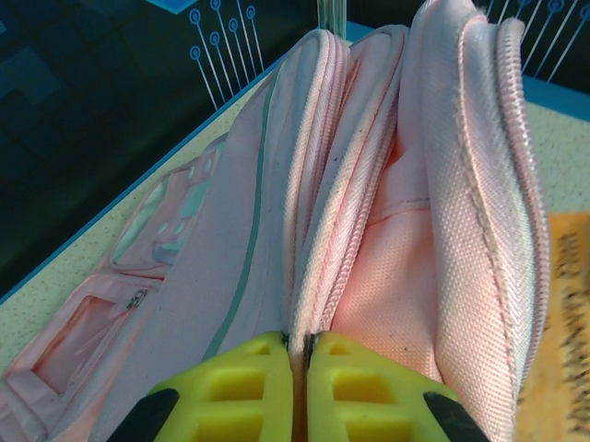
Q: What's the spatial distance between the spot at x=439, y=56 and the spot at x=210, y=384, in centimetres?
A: approx. 9.1 cm
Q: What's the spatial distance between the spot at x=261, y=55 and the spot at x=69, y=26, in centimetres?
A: approx. 29.0 cm
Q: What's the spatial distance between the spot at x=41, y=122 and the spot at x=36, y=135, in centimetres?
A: approx. 1.5 cm
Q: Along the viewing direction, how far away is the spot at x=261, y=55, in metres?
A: approx. 0.572 m
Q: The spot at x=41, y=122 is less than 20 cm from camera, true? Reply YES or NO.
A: NO
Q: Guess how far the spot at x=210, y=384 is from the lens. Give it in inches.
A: approx. 2.6 in
